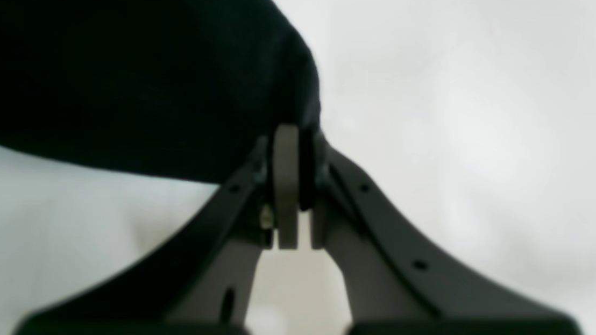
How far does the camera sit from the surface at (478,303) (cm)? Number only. 4.9
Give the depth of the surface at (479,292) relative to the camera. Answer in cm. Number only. 5.2
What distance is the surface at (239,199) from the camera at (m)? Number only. 0.080
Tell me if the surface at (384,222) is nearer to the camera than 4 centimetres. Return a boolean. False
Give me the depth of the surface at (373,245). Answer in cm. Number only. 6.4
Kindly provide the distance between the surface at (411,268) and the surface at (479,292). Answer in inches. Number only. 0.4
